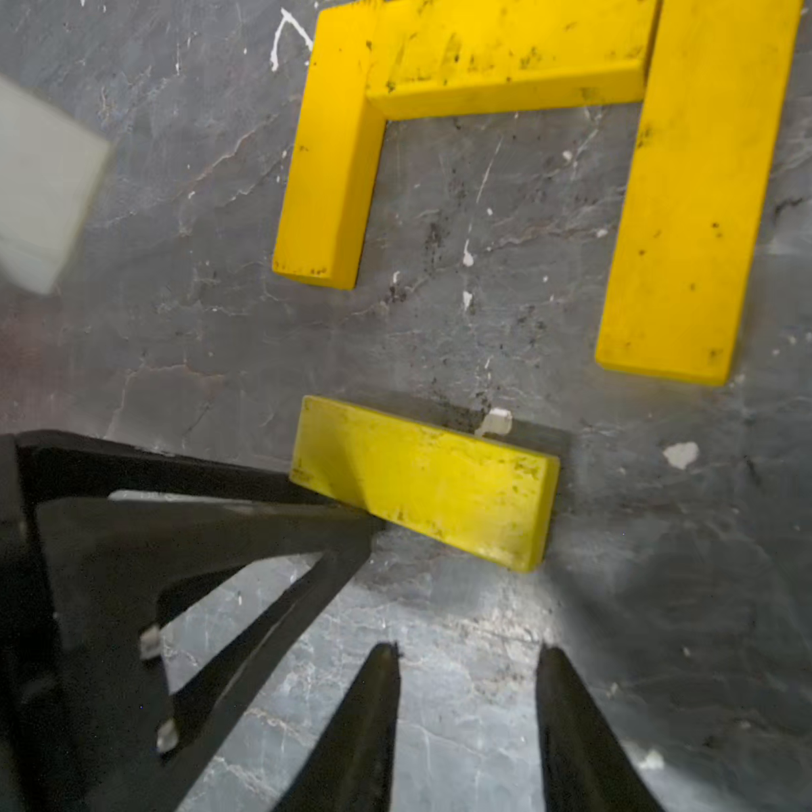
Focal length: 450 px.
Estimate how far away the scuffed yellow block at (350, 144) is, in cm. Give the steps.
Real size ≈ 3.1 cm
Edge pixels: (296, 134), (380, 150)
Apparent size = √((380 − 296)² + (150 − 134)²) = 86 px
Distance = focal length × real size ÷ apparent size = 450 × 3.1 ÷ 86 = 16.2 cm
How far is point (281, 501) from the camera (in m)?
0.15
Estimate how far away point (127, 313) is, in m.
0.23
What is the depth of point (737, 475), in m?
0.11
